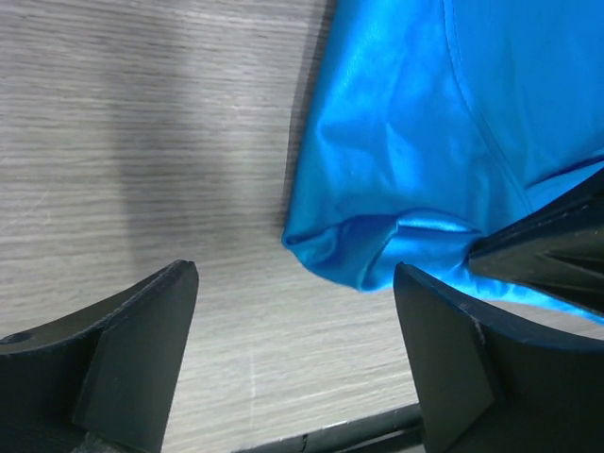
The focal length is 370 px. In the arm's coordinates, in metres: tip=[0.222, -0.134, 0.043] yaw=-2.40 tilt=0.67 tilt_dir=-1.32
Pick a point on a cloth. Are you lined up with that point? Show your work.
Cloth: at (456, 118)
Spot straight below the gripper: (271, 248)
Offset right in the image ~ 0.099 m
Offset up in the image ~ 0.060 m
Image right, in the arm's axes = (cos(yaw), sin(yaw)) = (cos(-2.40), sin(-2.40)) = (-0.737, -0.675)
Image up, in the arm's axes = (-sin(yaw), cos(yaw)) = (0.675, -0.737)
Move = offset right * image right + offset up * image up = 0.099 * (-0.737, -0.675) + 0.060 * (0.675, -0.737) = (-0.032, -0.111) m
New position = tip + move = (0.222, -0.134) + (-0.032, -0.111) = (0.190, -0.245) m
Distance to move = sqrt((-0.032)**2 + (-0.111)**2) = 0.116 m
Lined up (within 0.02 m)? 0.116 >= 0.02, so no
